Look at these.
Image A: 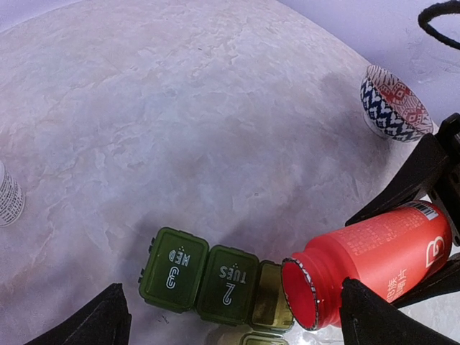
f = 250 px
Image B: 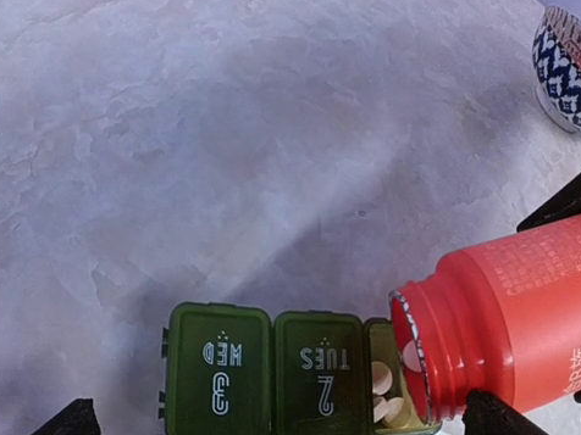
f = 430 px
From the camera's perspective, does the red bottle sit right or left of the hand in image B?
Right.
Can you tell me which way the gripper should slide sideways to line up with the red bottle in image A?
Right.
